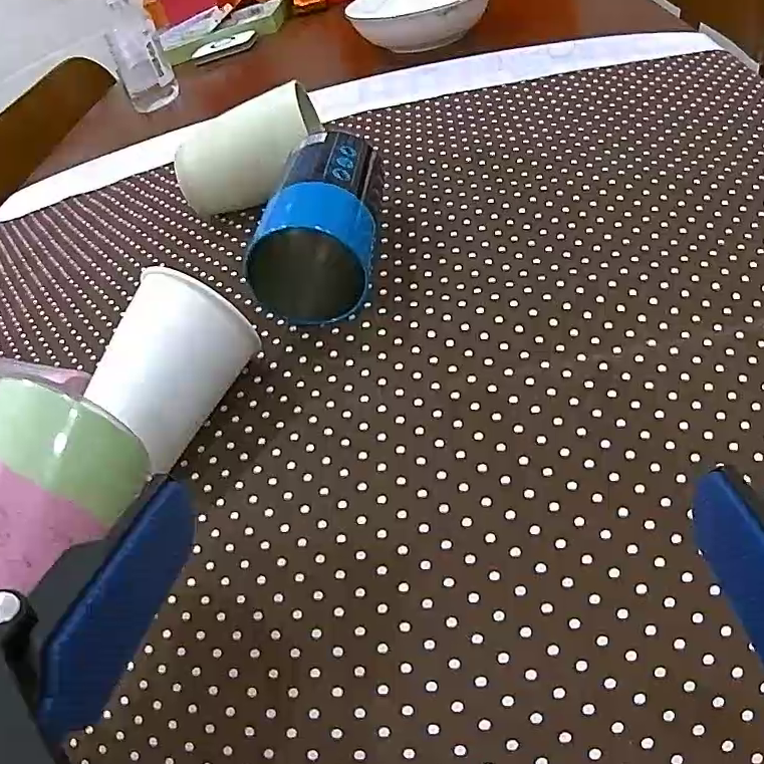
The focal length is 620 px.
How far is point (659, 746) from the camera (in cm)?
15.3
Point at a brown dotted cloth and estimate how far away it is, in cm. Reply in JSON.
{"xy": [447, 681], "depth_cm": 18.6}
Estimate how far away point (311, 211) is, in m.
0.307
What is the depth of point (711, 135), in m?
0.402
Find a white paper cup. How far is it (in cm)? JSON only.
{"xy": [179, 345], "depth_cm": 26.8}
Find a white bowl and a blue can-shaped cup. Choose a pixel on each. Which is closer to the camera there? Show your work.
White bowl: at (419, 14), depth ≈ 58.9 cm
Blue can-shaped cup: at (313, 250), depth ≈ 30.6 cm
Depths: 30.6 < 58.9
Answer: blue can-shaped cup
